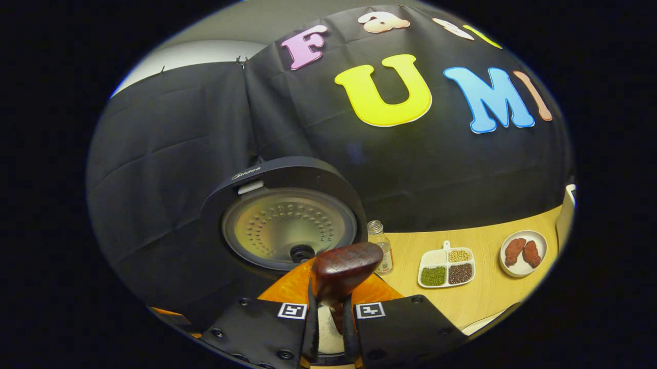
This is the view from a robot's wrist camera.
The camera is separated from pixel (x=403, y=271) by 15.6in.
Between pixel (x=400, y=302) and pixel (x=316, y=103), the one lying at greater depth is pixel (x=316, y=103).
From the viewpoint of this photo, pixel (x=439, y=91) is 15.3in away.
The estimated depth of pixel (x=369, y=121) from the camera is 21.7in.
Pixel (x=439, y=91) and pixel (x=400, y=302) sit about 26.1in from each other.
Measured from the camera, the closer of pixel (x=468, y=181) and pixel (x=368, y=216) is pixel (x=468, y=181).
